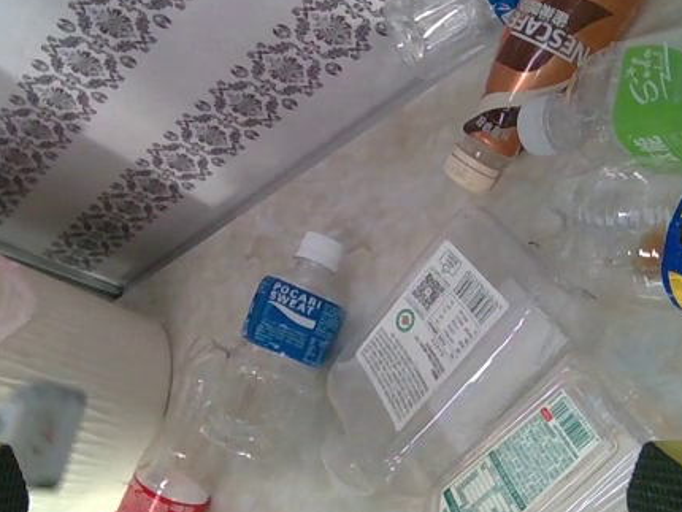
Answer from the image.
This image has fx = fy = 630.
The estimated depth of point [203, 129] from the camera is 23.7 inches.
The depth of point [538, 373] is 11.8 inches.
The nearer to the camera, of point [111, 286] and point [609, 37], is point [609, 37].
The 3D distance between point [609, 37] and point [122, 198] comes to 21.6 inches.
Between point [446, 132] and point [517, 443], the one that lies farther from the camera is point [446, 132].
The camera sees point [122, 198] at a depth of 28.0 inches.
